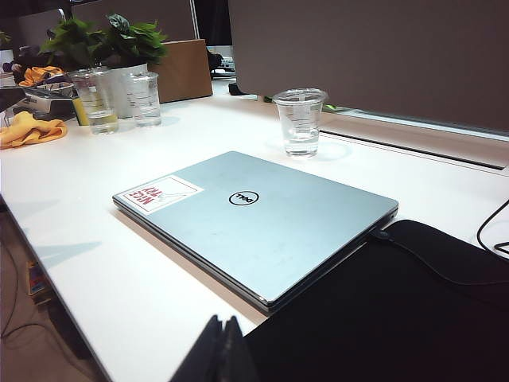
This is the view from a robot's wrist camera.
1. Sideways distance, fingertips to the silver laptop?
Right: 1.3 centimeters.
2. Robot self-check: advance 20 centimeters in gripper direction; still short of the silver laptop? (Y/N)
Y.
